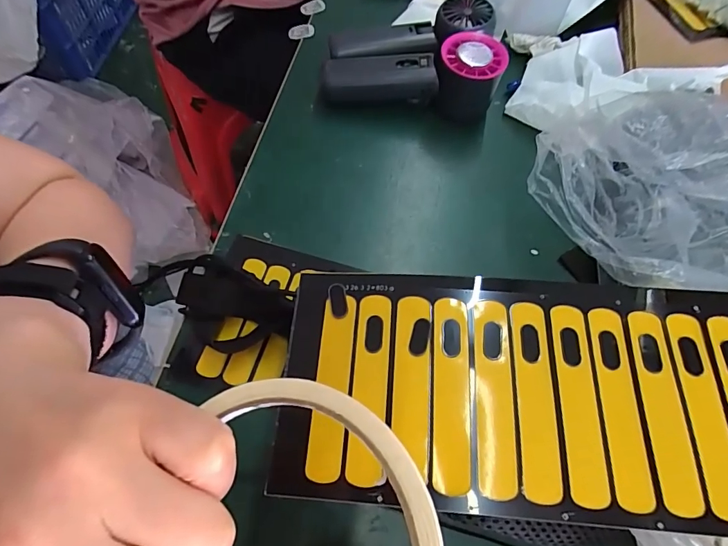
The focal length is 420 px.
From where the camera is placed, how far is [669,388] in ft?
0.66

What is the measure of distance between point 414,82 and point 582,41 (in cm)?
19.3

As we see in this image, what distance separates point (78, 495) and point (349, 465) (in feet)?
0.39

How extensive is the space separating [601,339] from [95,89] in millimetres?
1421

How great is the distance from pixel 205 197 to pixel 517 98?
0.80m

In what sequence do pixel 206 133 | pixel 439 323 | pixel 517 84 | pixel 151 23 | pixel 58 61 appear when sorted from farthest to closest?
pixel 58 61, pixel 206 133, pixel 151 23, pixel 517 84, pixel 439 323

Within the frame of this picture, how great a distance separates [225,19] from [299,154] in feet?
1.17

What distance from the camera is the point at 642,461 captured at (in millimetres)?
188

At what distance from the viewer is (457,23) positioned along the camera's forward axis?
383mm

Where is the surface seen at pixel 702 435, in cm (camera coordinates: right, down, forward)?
(15.5, 7.4, 19.2)

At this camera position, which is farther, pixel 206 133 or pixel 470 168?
pixel 206 133

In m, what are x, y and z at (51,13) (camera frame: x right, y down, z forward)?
(-0.839, -0.696, 1.131)

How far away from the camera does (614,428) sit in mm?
194

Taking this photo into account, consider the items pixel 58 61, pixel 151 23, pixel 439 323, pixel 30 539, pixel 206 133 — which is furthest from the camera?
pixel 58 61

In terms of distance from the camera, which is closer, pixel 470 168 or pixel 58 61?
pixel 470 168

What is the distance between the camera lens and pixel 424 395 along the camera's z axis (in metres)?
0.20

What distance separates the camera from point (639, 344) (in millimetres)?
210

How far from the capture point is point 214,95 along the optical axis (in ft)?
2.31

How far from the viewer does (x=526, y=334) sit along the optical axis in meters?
0.21

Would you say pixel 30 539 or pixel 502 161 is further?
pixel 502 161

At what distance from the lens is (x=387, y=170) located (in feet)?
1.19

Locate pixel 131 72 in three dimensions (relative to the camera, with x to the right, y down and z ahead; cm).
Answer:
(-73.9, -63.6, 133.6)

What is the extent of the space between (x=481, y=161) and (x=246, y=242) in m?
0.22
